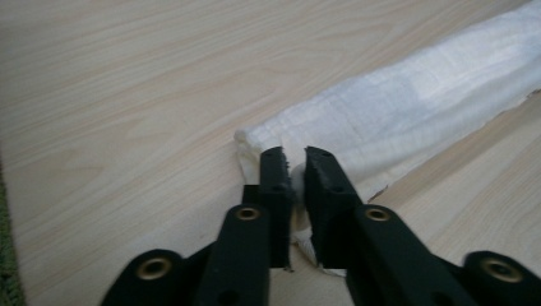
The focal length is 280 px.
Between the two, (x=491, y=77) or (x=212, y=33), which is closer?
(x=491, y=77)

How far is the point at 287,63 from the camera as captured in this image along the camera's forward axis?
0.204m

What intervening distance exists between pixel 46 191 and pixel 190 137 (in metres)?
0.080

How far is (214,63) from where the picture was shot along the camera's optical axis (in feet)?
0.671

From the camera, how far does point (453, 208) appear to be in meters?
0.142

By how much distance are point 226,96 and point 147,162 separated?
0.216ft

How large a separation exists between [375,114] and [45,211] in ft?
0.614

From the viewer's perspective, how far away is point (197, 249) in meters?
0.131

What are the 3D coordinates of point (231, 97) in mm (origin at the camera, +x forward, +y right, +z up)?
(185, -26, 37)

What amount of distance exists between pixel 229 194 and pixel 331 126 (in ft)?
0.227

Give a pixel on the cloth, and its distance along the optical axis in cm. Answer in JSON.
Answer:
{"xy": [414, 103], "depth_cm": 16.9}

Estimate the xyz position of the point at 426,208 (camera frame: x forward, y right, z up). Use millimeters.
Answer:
(142, 80, -28)

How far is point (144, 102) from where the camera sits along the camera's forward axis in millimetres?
182

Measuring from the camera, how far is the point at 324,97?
0.172m

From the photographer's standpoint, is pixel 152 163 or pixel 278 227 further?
pixel 152 163

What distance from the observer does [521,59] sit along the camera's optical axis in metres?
0.188

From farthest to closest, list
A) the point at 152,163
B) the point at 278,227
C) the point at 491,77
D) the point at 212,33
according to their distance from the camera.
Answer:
the point at 212,33 > the point at 491,77 > the point at 152,163 > the point at 278,227

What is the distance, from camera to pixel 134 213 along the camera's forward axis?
140 mm
